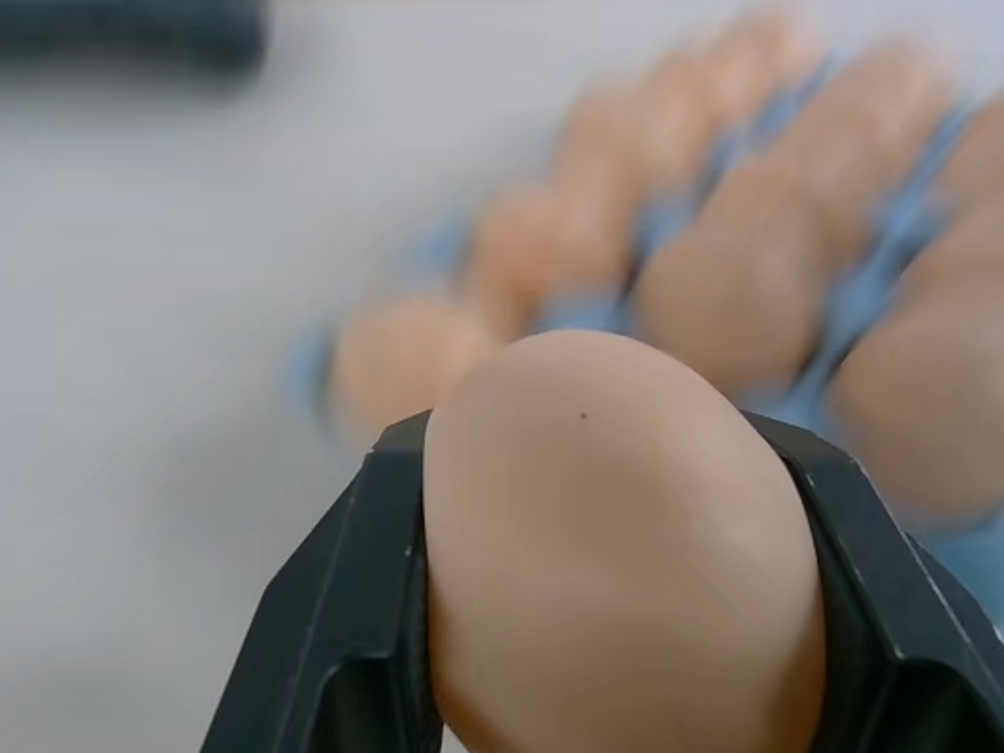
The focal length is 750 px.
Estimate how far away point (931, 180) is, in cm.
20.7
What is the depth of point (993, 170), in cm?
19.7
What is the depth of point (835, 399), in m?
0.15
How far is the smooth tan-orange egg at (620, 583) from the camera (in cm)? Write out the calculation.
Actual size ≈ 3.3 cm
Edge pixels: (430, 591), (816, 575)
Size in pixels = √((816 - 430)² + (591 - 575)²) = 386 px
Distance from the camera = focal length · actual size / size in pixels = 750 · 3.3 / 386 = 6.4 cm
